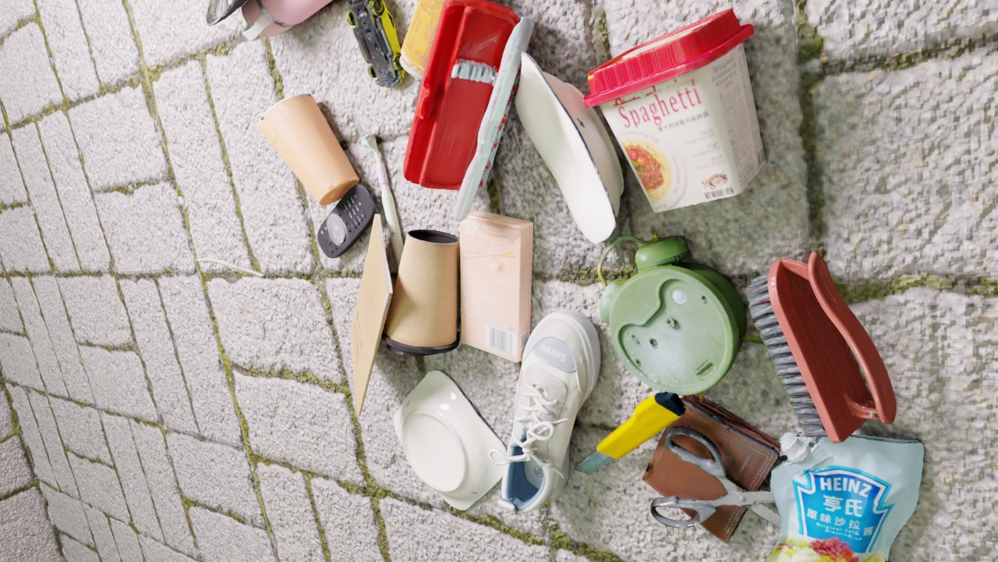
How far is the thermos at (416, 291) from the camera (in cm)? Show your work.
Edge pixels: (421, 229), (421, 354)
Actual size across the view ≈ 14.4 cm
Apparent size = 354 - 229 = 125 px
Focal length ≈ 720 px
Distance from the camera = focal length × actual size / apparent size = 720 × 14.4 / 125 = 82.9 cm
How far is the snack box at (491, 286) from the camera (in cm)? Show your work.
Edge pixels: (495, 214), (495, 355)
Actual size across the view ≈ 15.4 cm
Apparent size = 355 - 214 = 141 px
Distance from the camera = focal length × actual size / apparent size = 720 × 15.4 / 141 = 78.6 cm
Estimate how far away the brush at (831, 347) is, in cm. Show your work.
Edge pixels: (780, 258), (857, 428)
Actual size across the view ≈ 14.7 cm
Apparent size = √((857 - 780)² + (428 - 258)²) = 187 px
Distance from the camera = focal length × actual size / apparent size = 720 × 14.7 / 187 = 56.6 cm
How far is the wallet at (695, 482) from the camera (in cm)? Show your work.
Edge pixels: (662, 433), (760, 490)
Actual size across the view ≈ 10.8 cm
Apparent size = √((760 - 662)² + (490 - 433)²) = 113 px
Distance from the camera = focal length × actual size / apparent size = 720 × 10.8 / 113 = 68.8 cm
